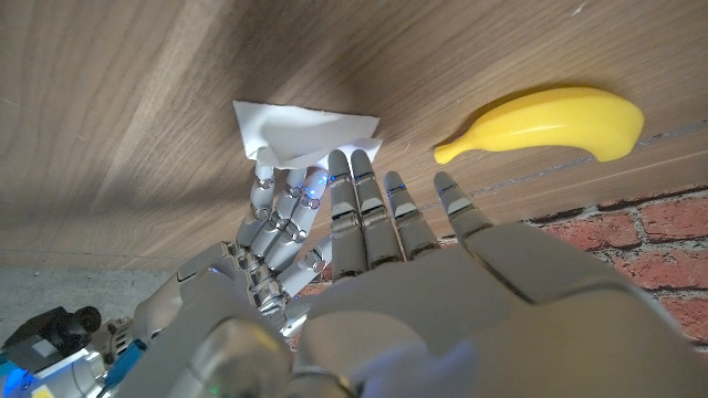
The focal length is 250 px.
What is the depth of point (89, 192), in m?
0.253
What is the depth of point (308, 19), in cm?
11.6
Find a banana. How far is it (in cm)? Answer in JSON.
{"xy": [549, 119], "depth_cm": 16.6}
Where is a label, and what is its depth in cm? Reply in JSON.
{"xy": [304, 131], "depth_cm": 18.2}
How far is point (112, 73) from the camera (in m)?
0.134
